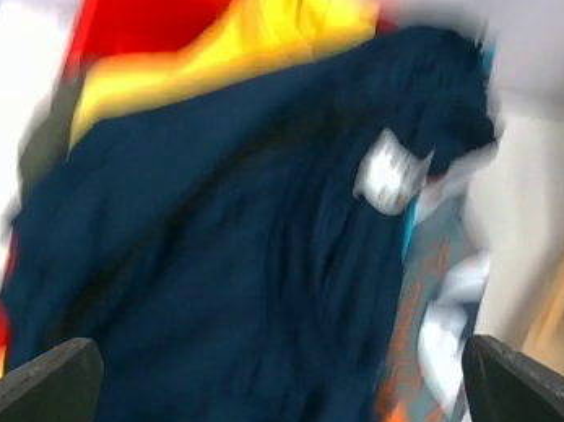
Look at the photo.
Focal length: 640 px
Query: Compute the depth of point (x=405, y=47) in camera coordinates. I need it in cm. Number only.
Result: 46.6
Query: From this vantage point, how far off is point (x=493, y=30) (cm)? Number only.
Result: 62.0
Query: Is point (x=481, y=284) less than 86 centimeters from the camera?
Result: Yep.
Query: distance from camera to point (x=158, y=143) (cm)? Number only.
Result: 38.1
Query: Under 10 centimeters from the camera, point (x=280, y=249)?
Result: Nope.
